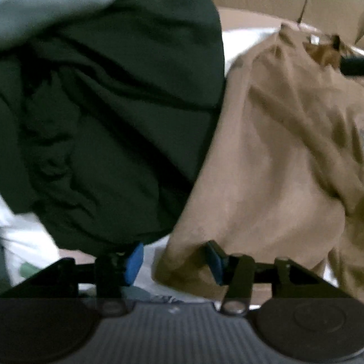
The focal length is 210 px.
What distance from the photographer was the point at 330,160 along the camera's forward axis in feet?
0.60

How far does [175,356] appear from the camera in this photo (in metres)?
0.04

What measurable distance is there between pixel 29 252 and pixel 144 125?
15.6 centimetres

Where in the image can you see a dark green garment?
[108, 126]

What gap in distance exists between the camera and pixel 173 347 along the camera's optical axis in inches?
1.66

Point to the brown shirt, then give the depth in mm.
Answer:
(274, 168), 175 mm

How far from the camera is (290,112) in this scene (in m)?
0.19

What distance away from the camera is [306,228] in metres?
0.17

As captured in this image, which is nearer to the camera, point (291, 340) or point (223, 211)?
point (291, 340)

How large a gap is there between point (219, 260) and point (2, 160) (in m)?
0.17

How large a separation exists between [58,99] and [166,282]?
6.43 inches

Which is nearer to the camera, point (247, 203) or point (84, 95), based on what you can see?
point (84, 95)

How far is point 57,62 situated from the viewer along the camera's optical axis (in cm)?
11.9

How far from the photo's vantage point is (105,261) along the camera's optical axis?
0.09 metres

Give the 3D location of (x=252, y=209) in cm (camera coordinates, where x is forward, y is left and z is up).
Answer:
(16.3, -5.8, -2.2)

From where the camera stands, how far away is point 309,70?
0.708 feet

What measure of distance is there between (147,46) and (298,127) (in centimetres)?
16.3

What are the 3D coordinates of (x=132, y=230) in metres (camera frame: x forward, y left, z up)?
(0.149, 0.036, -0.035)
